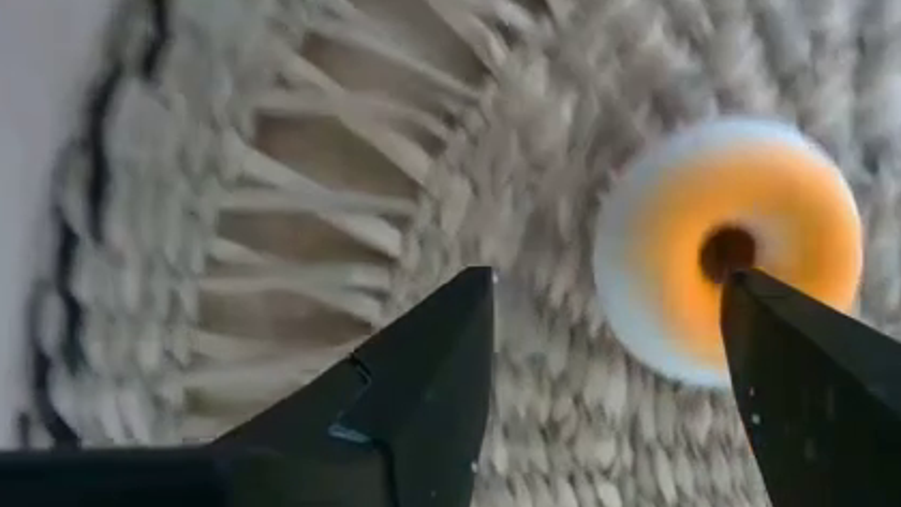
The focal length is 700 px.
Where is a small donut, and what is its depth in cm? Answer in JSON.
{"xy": [734, 200], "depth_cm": 11.8}
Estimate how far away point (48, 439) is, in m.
0.125
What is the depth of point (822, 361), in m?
0.076
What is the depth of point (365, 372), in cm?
6.9
